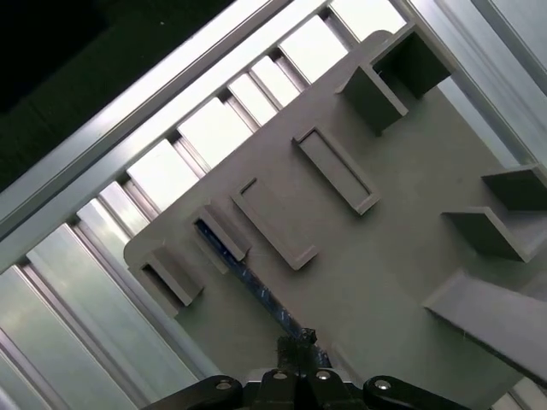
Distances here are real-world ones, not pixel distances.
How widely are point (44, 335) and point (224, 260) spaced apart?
129mm

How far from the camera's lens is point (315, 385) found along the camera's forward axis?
0.357ft

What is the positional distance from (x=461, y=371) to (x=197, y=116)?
0.728 feet

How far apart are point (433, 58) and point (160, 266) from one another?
17.3 centimetres

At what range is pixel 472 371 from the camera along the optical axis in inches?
8.01

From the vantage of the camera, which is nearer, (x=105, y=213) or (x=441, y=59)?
(x=441, y=59)

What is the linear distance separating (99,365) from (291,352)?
0.436 feet

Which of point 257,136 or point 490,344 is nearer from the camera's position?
point 490,344

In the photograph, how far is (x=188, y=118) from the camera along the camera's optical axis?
20.5cm

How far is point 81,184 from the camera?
204 mm

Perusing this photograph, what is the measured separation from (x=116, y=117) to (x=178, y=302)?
0.116m

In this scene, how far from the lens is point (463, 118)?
7.89 inches

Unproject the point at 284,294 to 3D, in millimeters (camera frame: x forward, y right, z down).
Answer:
(200, 7, 50)

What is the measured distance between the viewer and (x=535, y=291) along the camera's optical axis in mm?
197

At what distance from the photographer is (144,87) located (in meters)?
0.202

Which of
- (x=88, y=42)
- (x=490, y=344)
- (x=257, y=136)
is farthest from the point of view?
(x=88, y=42)

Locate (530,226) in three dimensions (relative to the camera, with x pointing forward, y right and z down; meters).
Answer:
(0.174, 0.134, 0.009)

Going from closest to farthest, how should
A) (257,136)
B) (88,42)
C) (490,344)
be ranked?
(490,344), (257,136), (88,42)

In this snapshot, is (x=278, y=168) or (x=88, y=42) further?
(x=88, y=42)

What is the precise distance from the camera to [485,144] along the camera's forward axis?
8.10 inches

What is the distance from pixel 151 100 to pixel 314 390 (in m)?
0.179

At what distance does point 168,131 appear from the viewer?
0.205 metres

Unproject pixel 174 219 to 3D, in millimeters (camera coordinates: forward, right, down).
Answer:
(199, -57, 6)
